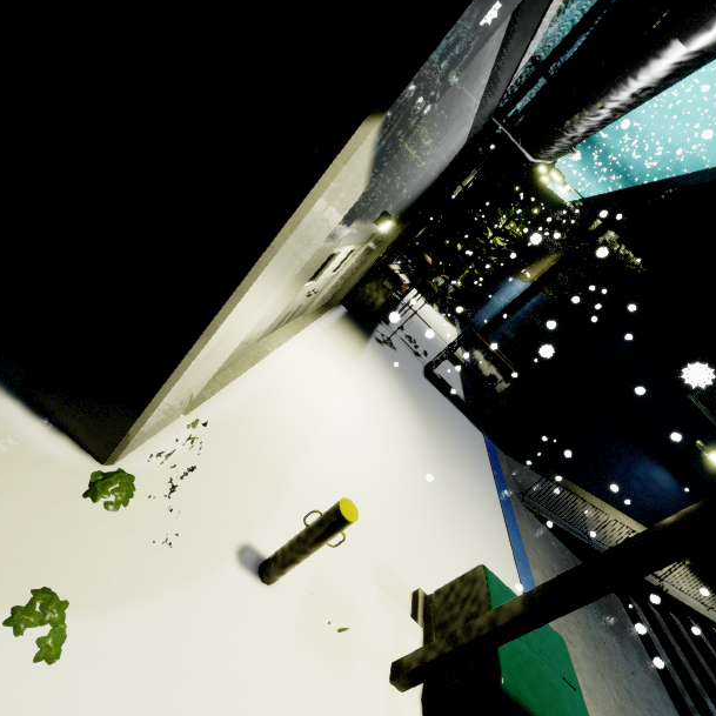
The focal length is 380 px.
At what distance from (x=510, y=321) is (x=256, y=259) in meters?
20.2

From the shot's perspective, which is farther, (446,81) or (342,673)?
(342,673)

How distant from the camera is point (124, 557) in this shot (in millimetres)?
2771

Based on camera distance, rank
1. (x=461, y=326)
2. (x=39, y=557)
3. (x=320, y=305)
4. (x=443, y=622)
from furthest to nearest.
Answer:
(x=461, y=326) > (x=320, y=305) > (x=443, y=622) > (x=39, y=557)

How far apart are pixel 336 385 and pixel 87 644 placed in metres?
5.54

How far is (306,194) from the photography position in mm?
2149

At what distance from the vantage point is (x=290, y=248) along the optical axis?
251 centimetres

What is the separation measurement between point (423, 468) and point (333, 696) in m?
4.86

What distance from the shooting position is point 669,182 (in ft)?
47.3

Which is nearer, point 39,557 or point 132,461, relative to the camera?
point 39,557

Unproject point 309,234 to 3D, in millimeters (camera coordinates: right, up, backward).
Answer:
(-339, 864, -2627)

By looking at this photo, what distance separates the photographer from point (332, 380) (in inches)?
298

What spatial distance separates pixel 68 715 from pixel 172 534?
118 centimetres

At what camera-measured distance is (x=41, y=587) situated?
235 cm

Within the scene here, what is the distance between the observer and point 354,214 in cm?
448

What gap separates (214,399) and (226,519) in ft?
5.62

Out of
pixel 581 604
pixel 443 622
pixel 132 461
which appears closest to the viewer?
pixel 581 604

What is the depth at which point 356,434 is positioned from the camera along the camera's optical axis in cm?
675

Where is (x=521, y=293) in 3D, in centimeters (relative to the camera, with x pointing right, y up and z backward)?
(900, 358, -2095)

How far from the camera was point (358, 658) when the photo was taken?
3.54 m

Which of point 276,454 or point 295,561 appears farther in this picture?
point 276,454

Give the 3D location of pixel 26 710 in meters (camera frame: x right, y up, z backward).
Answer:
(-1.77, -1.88, -1.97)

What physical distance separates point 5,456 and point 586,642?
9679 millimetres
